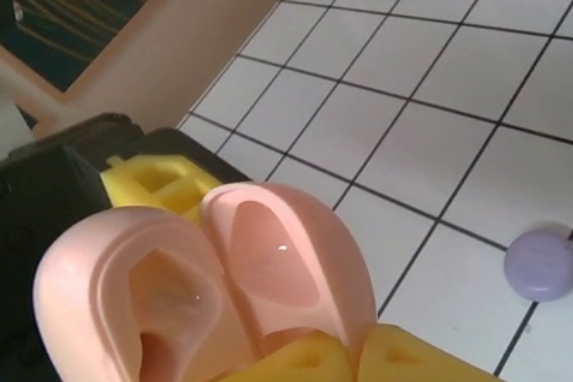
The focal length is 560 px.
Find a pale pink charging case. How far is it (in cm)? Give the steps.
Location: (156, 304)
Endpoints: (47, 348), (356, 244)
Size in pixels = √((356 − 47)² + (348 − 244)²) = 326 px
Real size ≈ 4.9 cm
Distance from the camera = focal length × real size ÷ size in pixels = 560 × 4.9 ÷ 326 = 8.4 cm
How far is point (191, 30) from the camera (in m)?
0.766
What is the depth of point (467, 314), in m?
0.394
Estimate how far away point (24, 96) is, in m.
0.651
